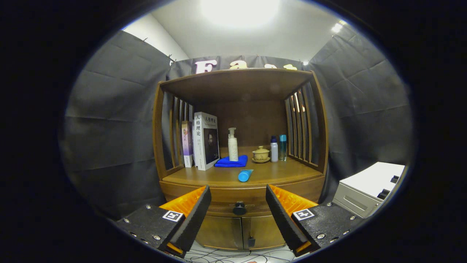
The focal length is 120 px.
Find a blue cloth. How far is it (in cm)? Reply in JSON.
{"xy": [223, 163], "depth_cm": 50.5}
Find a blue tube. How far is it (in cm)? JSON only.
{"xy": [245, 172], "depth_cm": 33.5}
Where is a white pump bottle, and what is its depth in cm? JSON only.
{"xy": [232, 140], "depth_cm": 55.1}
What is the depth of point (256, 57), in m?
1.165
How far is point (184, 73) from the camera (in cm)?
112.5
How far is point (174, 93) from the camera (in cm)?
42.1
